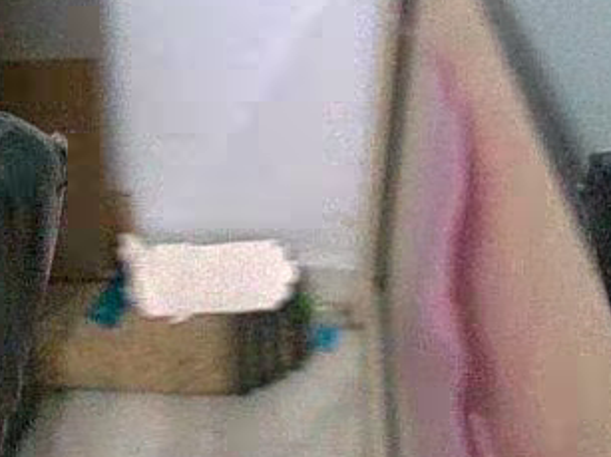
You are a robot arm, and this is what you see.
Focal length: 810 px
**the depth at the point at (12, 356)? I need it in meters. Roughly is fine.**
Close to 0.08 m.

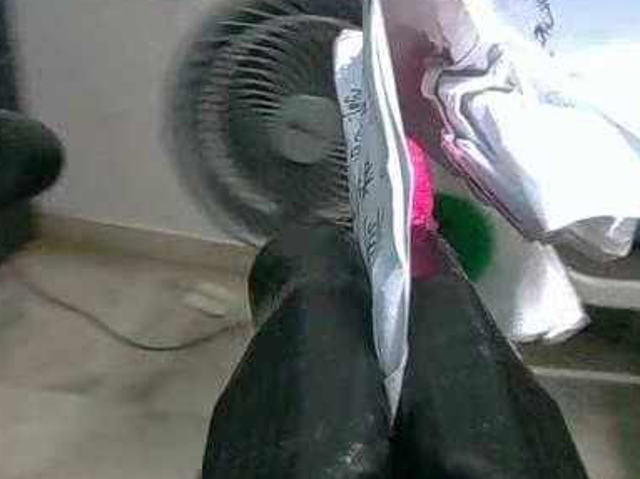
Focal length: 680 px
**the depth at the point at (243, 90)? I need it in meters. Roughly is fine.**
Close to 0.62 m.

